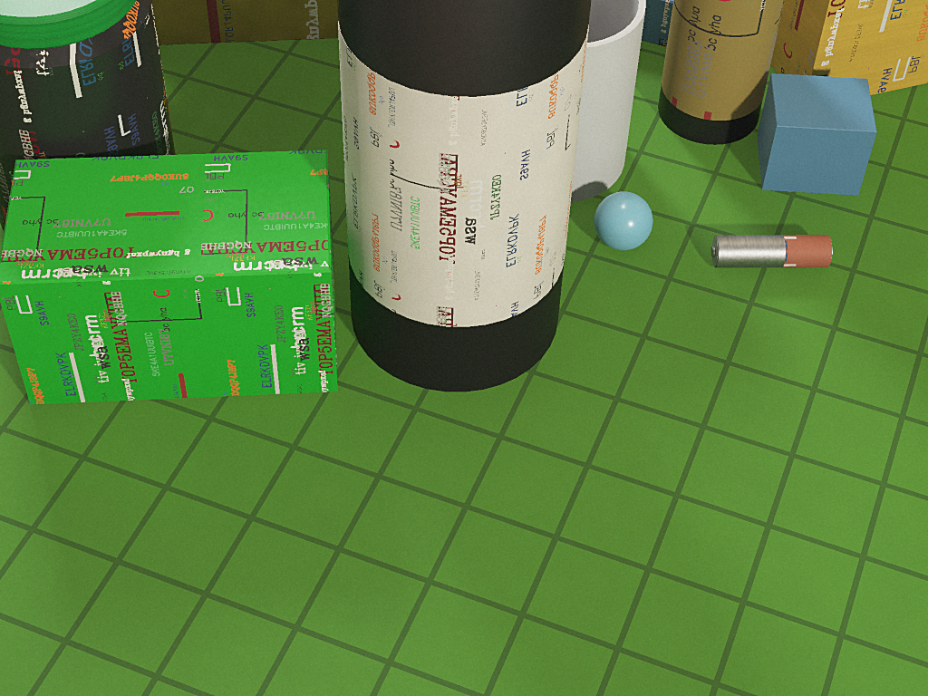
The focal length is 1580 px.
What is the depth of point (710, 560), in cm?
59.2
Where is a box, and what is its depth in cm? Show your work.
Location: (170, 276)
Edge pixels: (162, 155), (170, 397)
Apparent span = √((170 - 162)² + (397 - 155)²) = 242 px
Physical span ≈ 9.7 cm
Depth = focal length × physical span / apparent span = 1580 × 9.7 / 242 = 63.3 cm
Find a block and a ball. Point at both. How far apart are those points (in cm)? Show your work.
Block: pixel (816, 134), depth ≈ 69.9 cm
Ball: pixel (623, 220), depth ≈ 67.9 cm
Offset in the image plane ≈ 9.6 cm
Depth offset = 69.9 - 67.9 = 2.0 cm
Straight-line distance = √(offset in the image plane² + depth offset²) = √(9.6² + 2.0²) = 9.8 cm
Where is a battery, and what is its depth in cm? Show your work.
Location: (771, 251)
Edge pixels: (710, 251), (831, 251)
Apparent span = 831 - 710 = 121 px
Physical span ≈ 5.2 cm
Depth = focal length × physical span / apparent span = 1580 × 5.2 / 121 = 67.9 cm
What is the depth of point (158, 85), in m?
0.65
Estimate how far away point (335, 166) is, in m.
0.73
